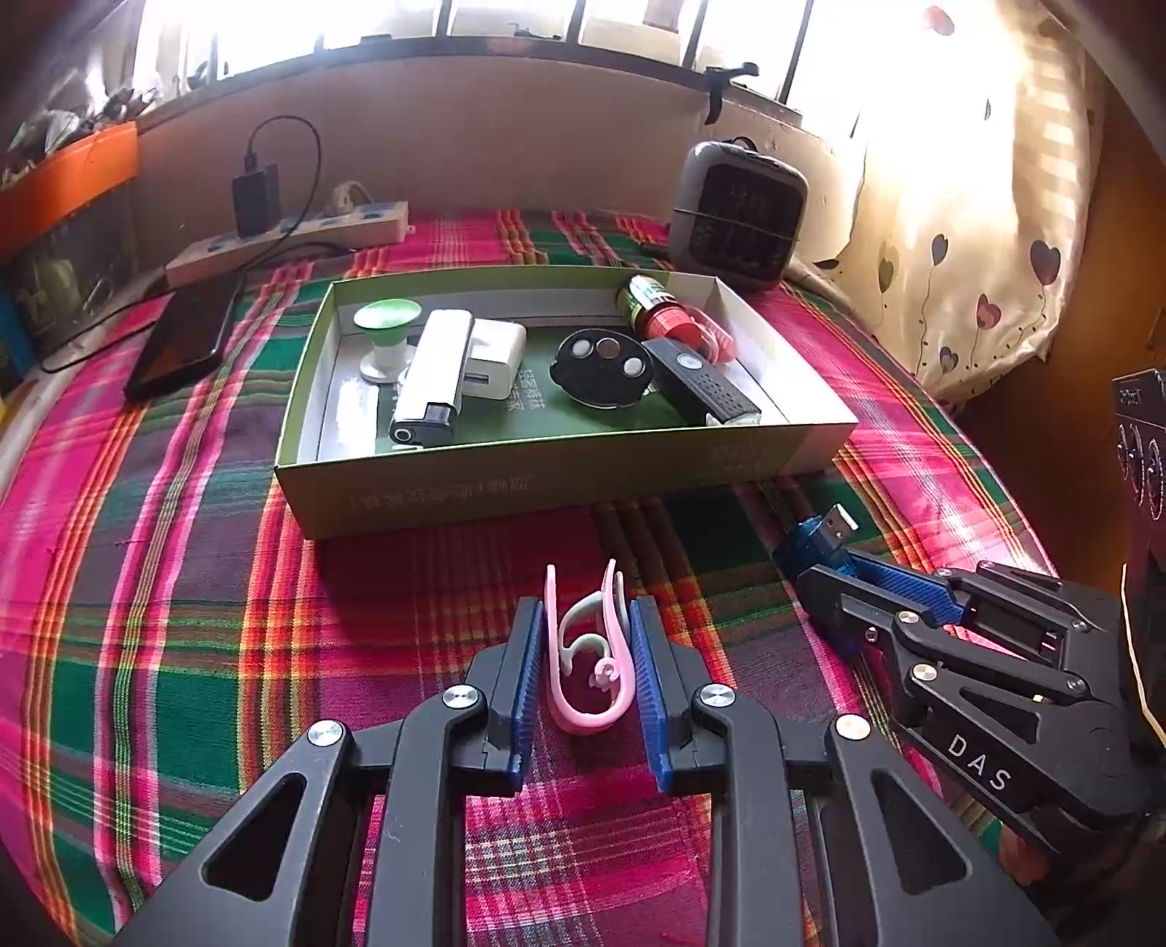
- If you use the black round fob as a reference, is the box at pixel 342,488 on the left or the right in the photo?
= left
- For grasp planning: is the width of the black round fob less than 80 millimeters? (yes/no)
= yes
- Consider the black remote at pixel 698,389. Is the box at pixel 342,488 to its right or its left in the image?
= left
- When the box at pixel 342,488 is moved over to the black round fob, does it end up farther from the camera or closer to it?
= farther
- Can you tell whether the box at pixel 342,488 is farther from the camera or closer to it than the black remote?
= closer
